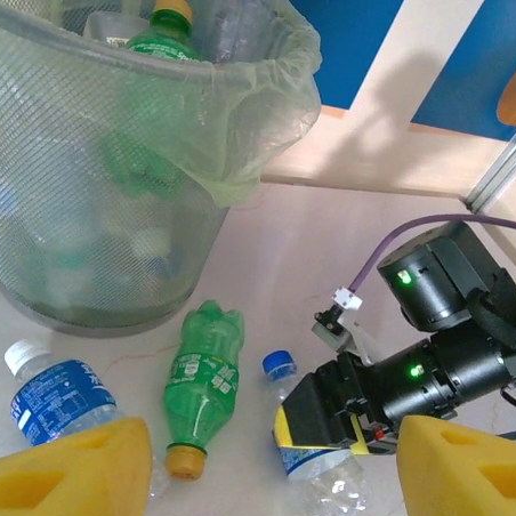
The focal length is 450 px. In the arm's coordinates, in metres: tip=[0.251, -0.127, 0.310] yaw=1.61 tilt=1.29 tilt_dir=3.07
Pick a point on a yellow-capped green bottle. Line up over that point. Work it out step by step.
Yellow-capped green bottle: at (166, 39)
Where the gripper would land: below the picture
Error right in the picture ≈ -0.067 m
Error up in the picture ≈ 0.307 m
Picture right, in the arm's axes = (cos(yaw), sin(yaw)) = (cos(1.61), sin(1.61)) = (-0.039, 0.999)
Picture up, in the arm's axes = (-sin(yaw), cos(yaw)) = (-0.999, -0.039)
Move = error right · picture right + error up · picture up = -0.067 · (-0.039, 0.999) + 0.307 · (-0.999, -0.039) = (-0.304, -0.079) m
New position = tip + move = (0.251, -0.127) + (-0.304, -0.079) = (-0.053, -0.206) m
Length of the move = √((-0.304)² + (-0.079)²) = 0.314 m
Already lined up (within 0.02 m)? 0.314 ≥ 0.02, so no
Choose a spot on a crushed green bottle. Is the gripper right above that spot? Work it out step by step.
Crushed green bottle: at (201, 390)
Where the gripper would land: below the picture
Error right in the picture ≈ 0.025 m
Error up in the picture ≈ 0.156 m
Picture right, in the arm's axes = (cos(yaw), sin(yaw)) = (cos(1.61), sin(1.61)) = (-0.039, 0.999)
Picture up, in the arm's axes = (-sin(yaw), cos(yaw)) = (-0.999, -0.039)
Move = error right · picture right + error up · picture up = 0.025 · (-0.039, 0.999) + 0.156 · (-0.999, -0.039) = (-0.157, 0.019) m
New position = tip + move = (0.251, -0.127) + (-0.157, 0.019) = (0.094, -0.108) m
Length of the move = √((-0.157)² + 0.019²) = 0.158 m
Lined up (within 0.02 m)? 0.158 ≥ 0.02, so no
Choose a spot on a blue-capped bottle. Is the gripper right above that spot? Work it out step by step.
Blue-capped bottle: at (328, 482)
Where the gripper would land: below the picture
Error right in the picture ≈ 0.145 m
Error up in the picture ≈ 0.109 m
Picture right, in the arm's axes = (cos(yaw), sin(yaw)) = (cos(1.61), sin(1.61)) = (-0.039, 0.999)
Picture up, in the arm's axes = (-sin(yaw), cos(yaw)) = (-0.999, -0.039)
Move = error right · picture right + error up · picture up = 0.145 · (-0.039, 0.999) + 0.109 · (-0.999, -0.039) = (-0.115, 0.141) m
New position = tip + move = (0.251, -0.127) + (-0.115, 0.141) = (0.136, 0.014) m
Length of the move = √((-0.115)² + 0.141²) = 0.182 m
Lined up (within 0.02 m)? 0.182 ≥ 0.02, so no
